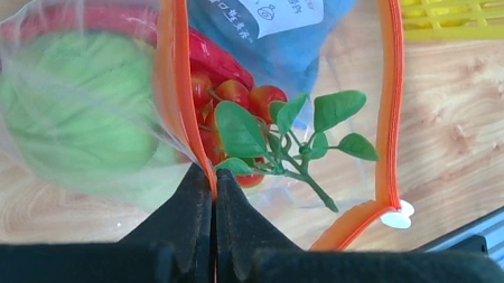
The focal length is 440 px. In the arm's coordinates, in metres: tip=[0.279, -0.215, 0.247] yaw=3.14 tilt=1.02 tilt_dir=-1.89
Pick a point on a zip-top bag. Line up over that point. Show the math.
Zip-top bag: at (348, 72)
Where the gripper would land: (88, 158)
Gap right in the picture: about 0.279 m
Gap up in the picture: about 0.099 m
Picture right, in the arm's axes = (cos(yaw), sin(yaw)) = (cos(3.14), sin(3.14)) = (-1.000, 0.002)
Picture up, in the arm's axes = (-sin(yaw), cos(yaw)) = (-0.002, -1.000)
Move = gap right * picture right + gap up * picture up = 0.279 * (-1.000, 0.002) + 0.099 * (-0.002, -1.000) = (-0.279, -0.098) m
Goal = tip + move = (0.279, -0.215) + (-0.279, -0.098) = (0.000, -0.313) m
Distance to move = sqrt((-0.279)^2 + (-0.098)^2) = 0.296 m
Lined up before moving (within 0.02 m)? 0.296 >= 0.02, so no
